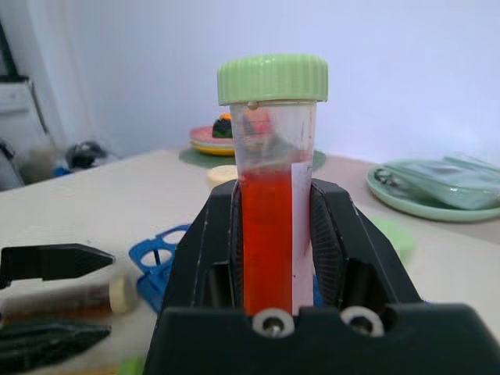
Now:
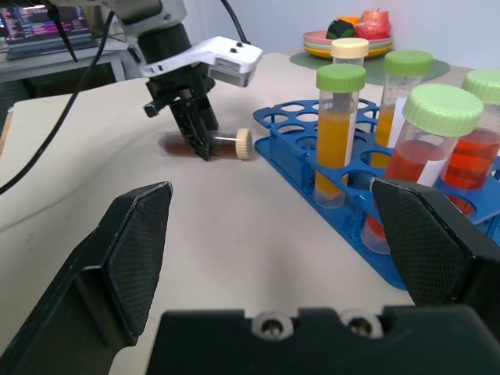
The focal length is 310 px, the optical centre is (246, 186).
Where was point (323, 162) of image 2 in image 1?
hidden
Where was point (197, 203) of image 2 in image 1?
out of view
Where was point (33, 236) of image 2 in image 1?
out of view
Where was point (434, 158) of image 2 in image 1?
hidden
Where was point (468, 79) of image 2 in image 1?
hidden
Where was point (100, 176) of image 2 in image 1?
out of view
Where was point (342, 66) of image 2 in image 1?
hidden
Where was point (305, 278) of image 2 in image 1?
out of view
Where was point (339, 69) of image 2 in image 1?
hidden
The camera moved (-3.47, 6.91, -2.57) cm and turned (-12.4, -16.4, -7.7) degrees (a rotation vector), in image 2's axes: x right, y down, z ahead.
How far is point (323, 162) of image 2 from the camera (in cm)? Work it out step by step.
Match in image 1: hidden, so can't triangulate
Estimated depth ≈ 25.0 cm
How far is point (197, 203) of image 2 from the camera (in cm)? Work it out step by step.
Match in image 1: out of view, so can't triangulate
Estimated depth ≈ 28.7 cm
